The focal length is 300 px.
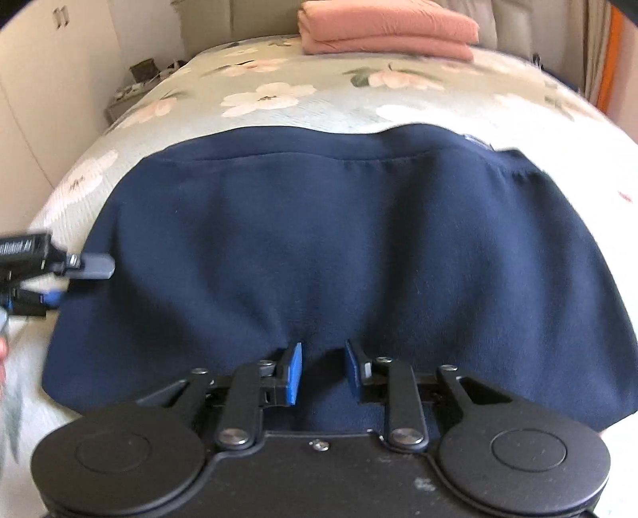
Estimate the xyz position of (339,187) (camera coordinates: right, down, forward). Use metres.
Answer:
(0.011, -0.068, 0.212)

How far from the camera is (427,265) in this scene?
0.555ft

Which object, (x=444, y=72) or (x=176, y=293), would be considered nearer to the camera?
(x=176, y=293)

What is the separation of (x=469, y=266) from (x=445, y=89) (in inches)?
22.54

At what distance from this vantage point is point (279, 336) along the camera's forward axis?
0.16m

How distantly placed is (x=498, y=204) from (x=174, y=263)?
25.3 cm

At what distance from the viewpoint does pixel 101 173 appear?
396 mm

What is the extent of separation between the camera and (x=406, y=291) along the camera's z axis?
0.16 metres

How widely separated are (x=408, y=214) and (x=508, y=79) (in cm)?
93.5

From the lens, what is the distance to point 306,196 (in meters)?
0.21

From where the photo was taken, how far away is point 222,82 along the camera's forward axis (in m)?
0.63

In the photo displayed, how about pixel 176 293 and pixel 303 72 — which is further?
pixel 303 72

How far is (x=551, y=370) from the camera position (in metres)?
0.12

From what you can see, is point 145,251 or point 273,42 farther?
point 273,42

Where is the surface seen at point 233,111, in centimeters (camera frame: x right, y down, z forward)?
(-17.1, -31.3, 47.3)

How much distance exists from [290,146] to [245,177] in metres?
0.07

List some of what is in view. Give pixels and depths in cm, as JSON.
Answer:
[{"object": "navy garment", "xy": [319, 246], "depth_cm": 18.4}, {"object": "folded pink garment", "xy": [388, 30], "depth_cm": 68.5}]

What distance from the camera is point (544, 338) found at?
136 millimetres
